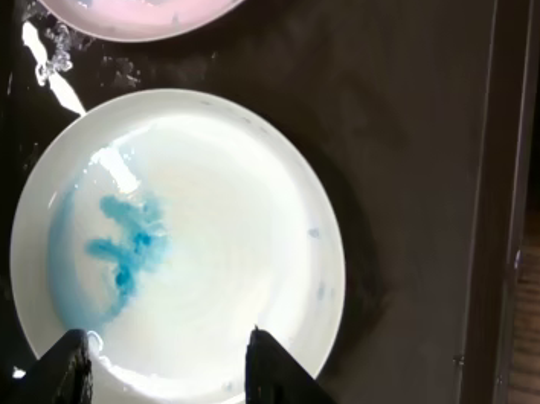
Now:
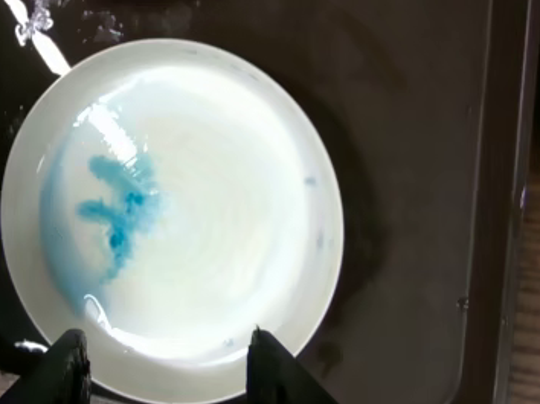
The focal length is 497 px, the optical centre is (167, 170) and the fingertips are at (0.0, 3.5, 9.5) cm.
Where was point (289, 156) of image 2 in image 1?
[294, 207]
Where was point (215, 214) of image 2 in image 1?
[220, 259]
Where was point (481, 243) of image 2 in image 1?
[477, 301]
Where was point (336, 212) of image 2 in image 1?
[338, 264]
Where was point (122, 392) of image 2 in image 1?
out of view
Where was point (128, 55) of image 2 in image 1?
[144, 102]
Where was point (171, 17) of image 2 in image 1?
[187, 68]
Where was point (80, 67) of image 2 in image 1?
[97, 111]
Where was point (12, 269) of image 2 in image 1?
[18, 298]
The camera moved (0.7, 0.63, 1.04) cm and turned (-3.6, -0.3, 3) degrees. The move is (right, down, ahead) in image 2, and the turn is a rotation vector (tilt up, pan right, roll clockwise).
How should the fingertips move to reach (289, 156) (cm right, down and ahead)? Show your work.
Same point in image 1: (294, 207)
Lens distortion: small
Corrected for the turn = (294, 207) rotated by (3.6, 0.3, -3) degrees = (297, 169)
Shift in y = 169 - 156 = 13 px
Pixels from centre = 169 - 170 = -1 px
Depth = (focal length × move down - pixels from centre × move ahead) / shift = (497 × 0.63 - (-1) × 1.04) / 13 = (313.11 - (-1.04)) / 13 = 314.15 / 13 = 24.2 cm
Right of the camera = (x - centre x) × depth / focal length = (289 - 167) × 24.2 / 497 = 5.9 cm
Down from the camera = (y - centre y) × depth / focal length = (156 - 170) × 24.2 / 497 = -0.7 cm
From the fingertips = (right, down, depth) - fingertips = (5.9, -0.7, 24.2) - (0.0, 3.5, 9.5) = (5.9, -4.2, 14.7) cm
Is that point where the fingertips would close? no
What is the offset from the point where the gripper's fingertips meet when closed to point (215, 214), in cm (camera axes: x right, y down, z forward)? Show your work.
Same point in image 1: (220, 259)
Lens distortion: small
Corrected for the turn = (220, 259) rotated by (3.6, 0.3, -3) degrees = (226, 224)
Shift in x = 226 - 215 = 11 px
Pixels from centre = 226 - 167 = 59 px
Depth = (focal length × move right - pixels from centre × move ahead) / shift = (497 × 0.7 - 59 × 1.04) / 11 = (347.9 - 61.36) / 11 = 286.54 / 11 = 26.0 cm
Right of the camera = (x - centre x) × depth / focal length = (215 - 167) × 26.0 / 497 = 2.5 cm
Down from the camera = (y - centre y) × depth / focal length = (214 - 170) × 26.0 / 497 = 2.3 cm
From the fingertips = (right, down, depth) - fingertips = (2.5, 2.3, 26.0) - (0.0, 3.5, 9.5) = (2.5, -1.2, 16.5) cm
Is that point where the fingertips would close? no
